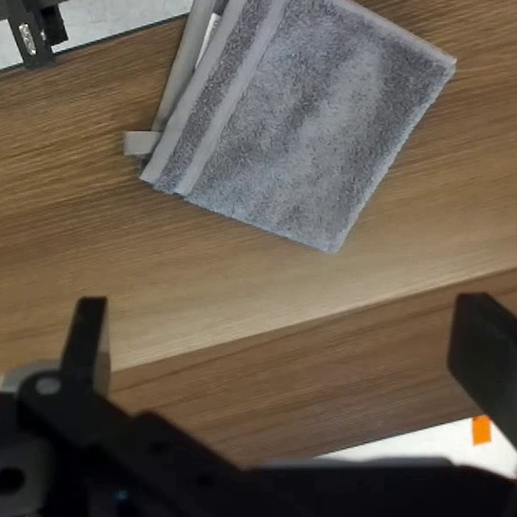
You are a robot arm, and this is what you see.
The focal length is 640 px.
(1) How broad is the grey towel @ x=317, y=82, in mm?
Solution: 166 mm
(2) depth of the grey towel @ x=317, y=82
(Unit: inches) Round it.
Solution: 18 in
